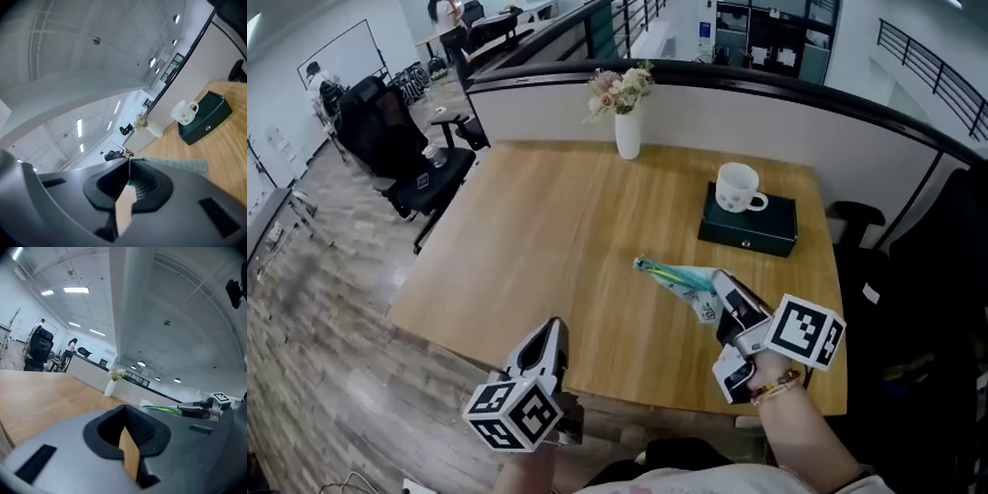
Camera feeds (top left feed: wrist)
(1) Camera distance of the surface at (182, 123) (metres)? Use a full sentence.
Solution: The surface at (182, 123) sits 0.286 metres from the camera.
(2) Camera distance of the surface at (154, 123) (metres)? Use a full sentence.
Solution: The surface at (154, 123) sits 0.659 metres from the camera.
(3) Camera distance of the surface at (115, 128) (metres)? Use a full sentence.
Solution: The surface at (115, 128) sits 5.905 metres from the camera.
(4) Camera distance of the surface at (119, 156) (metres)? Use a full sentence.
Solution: The surface at (119, 156) sits 1.834 metres from the camera.
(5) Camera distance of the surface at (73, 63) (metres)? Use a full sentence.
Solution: The surface at (73, 63) sits 1.576 metres from the camera.
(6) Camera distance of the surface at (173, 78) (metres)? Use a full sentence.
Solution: The surface at (173, 78) sits 0.434 metres from the camera.
